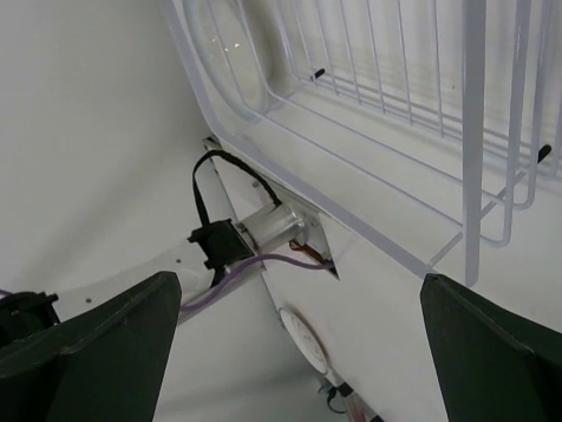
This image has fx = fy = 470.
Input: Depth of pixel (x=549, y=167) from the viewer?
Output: 11.0in
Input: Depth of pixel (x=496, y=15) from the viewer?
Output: 10.3in
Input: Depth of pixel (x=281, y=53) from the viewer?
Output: 19.5in
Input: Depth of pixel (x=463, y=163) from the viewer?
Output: 7.2in
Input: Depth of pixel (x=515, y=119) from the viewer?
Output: 10.8in
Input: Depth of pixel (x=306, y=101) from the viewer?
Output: 19.9in
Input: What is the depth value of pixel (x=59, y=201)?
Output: 35.9in
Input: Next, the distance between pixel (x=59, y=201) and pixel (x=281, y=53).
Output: 24.2in
